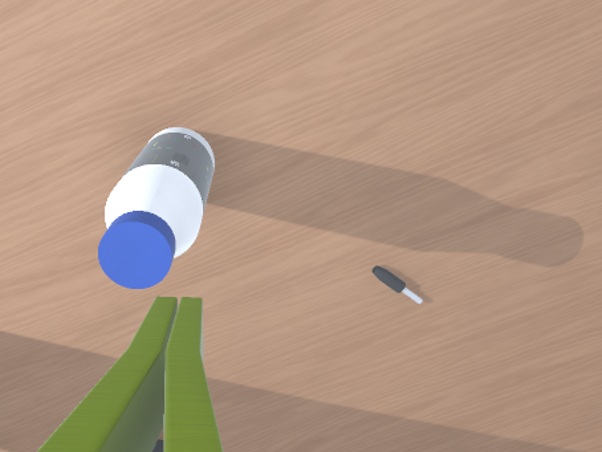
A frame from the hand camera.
Input: How far does the camera sit from the plug seen at <394, 282>?
Output: ~15.6 inches
Input: Could you tell me how far to the left or right the plug seen at <394, 282> is from the fingers?
Output: 4.2 inches to the right
Input: What is the depth value of the bottle?
Output: ~10.1 inches
Input: How much lateral travel brings the tool tip in line with the bottle?
Output: 1.0 inches to the left
Input: Determine the axial distance between the fingertips and pixel <65, 118>.
Output: ~9.3 inches
Input: With respect to the gripper, is pixel <65, 118> located on the left or on the right?
Output: Left
